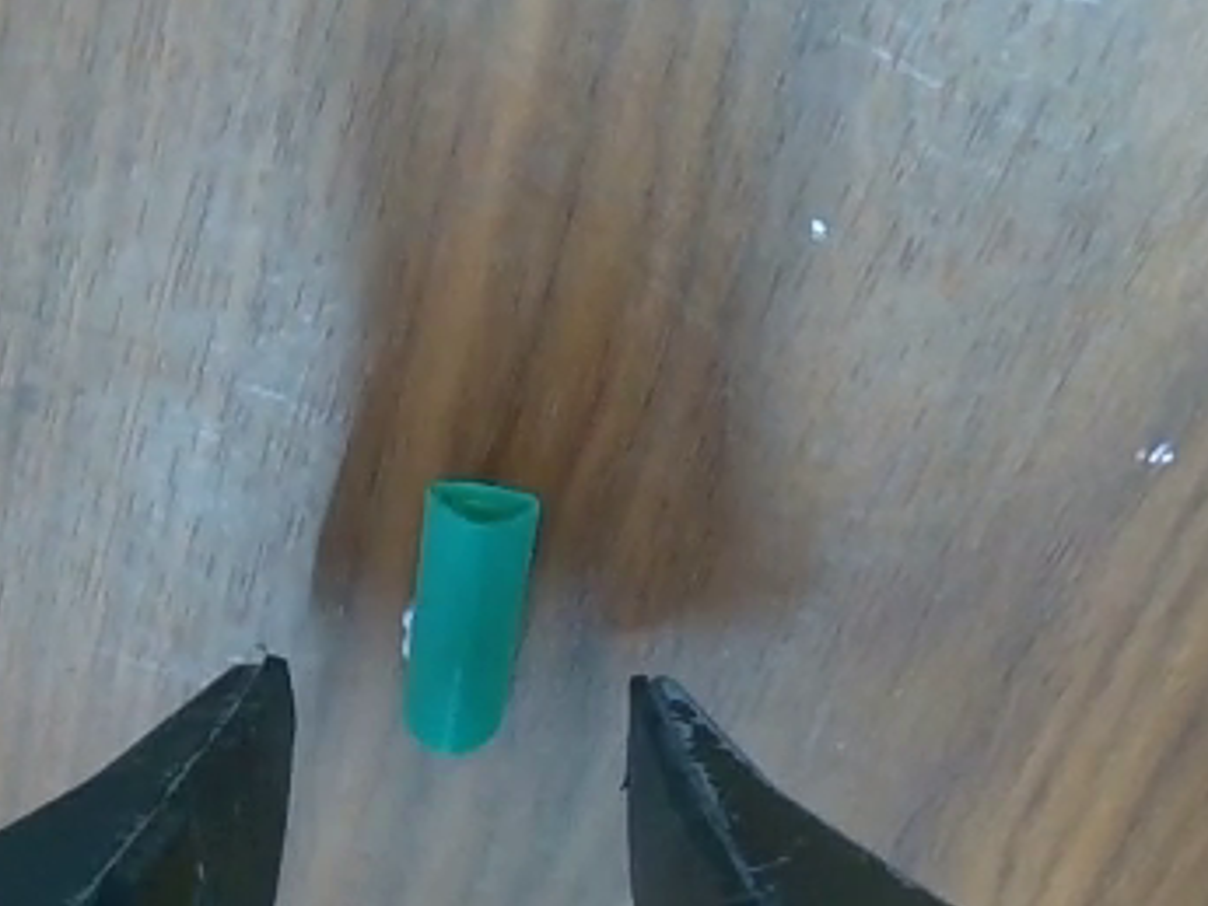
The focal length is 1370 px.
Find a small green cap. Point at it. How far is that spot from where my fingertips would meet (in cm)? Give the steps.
Where the fingertips would meet: at (454, 702), depth ~ 14.8 cm
Small green cap: at (481, 526), depth ~ 14.8 cm
Forward = object depth - fingertip depth = 14.8 - 14.8 = 0.0 cm
Right of the fingertips ~ 0.3 cm
Down from the fingertips ~ -1.9 cm
Total distance = sqrt(forward**2 + right**2 + down**2) = sqrt(0.0**2 + 0.3**2 + (-1.9)**2) = 1.9 cm
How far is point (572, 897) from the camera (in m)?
0.18
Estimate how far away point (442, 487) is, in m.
0.15
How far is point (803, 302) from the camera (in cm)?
14.8
